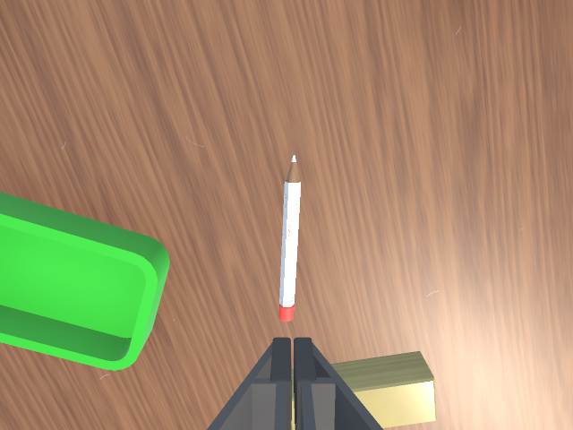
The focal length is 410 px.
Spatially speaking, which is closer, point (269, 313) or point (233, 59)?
point (233, 59)

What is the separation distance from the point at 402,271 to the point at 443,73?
13.1 cm

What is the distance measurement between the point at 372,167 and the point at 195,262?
0.134 metres

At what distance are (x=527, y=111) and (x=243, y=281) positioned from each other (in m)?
0.214

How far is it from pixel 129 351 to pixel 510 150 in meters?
0.277

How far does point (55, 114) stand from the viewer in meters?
0.247

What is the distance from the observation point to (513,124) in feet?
0.835

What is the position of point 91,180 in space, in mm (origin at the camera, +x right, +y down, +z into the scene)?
(-124, -22, 260)

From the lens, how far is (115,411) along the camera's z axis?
0.313 meters

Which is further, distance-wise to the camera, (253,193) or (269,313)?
(269,313)

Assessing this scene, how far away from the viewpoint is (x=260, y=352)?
0.300m

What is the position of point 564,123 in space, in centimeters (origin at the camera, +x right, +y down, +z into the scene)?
(17.4, -5.8, 25.5)

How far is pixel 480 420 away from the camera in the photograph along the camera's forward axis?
1.056 ft

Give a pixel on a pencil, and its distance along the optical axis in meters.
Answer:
(289,243), 0.264 meters

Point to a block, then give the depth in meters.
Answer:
(390, 388), 0.272 meters

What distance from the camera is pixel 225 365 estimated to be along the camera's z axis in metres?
0.302

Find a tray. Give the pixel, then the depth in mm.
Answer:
(76,285), 278 mm

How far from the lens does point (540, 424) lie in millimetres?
324

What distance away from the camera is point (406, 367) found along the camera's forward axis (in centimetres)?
28.5

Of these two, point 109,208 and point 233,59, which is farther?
point 109,208
